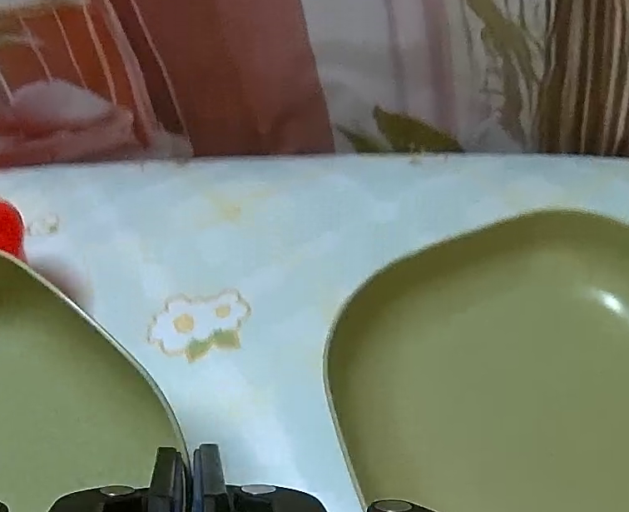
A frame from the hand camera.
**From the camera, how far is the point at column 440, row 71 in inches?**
14.8

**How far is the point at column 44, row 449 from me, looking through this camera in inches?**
6.6

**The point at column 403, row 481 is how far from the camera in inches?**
8.1

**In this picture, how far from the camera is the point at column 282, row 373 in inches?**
9.9

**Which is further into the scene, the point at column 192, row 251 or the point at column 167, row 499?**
point at column 192, row 251

